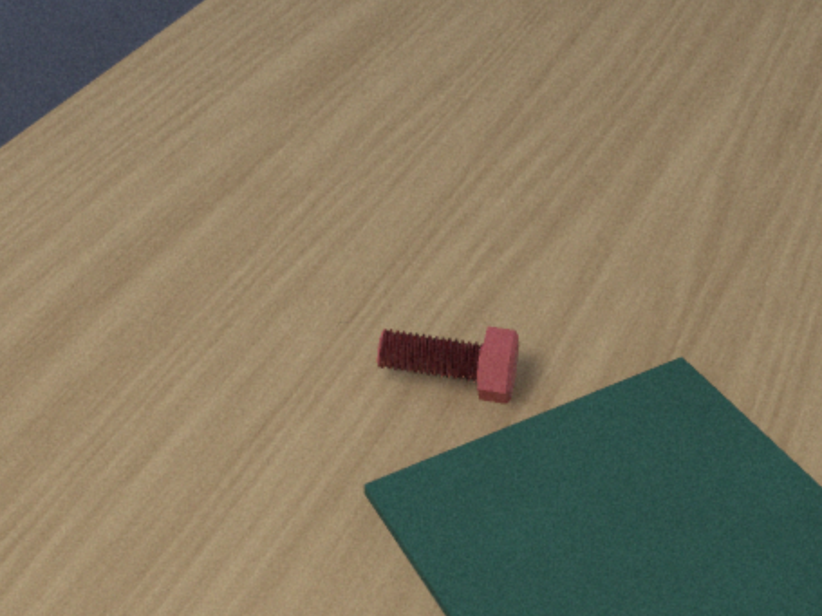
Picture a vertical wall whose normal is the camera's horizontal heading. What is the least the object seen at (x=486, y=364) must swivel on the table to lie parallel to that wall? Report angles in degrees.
~12 degrees.

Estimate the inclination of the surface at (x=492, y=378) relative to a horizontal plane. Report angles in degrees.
~60 degrees.

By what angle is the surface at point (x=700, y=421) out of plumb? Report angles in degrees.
~90 degrees.

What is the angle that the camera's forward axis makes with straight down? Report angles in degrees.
~50 degrees.

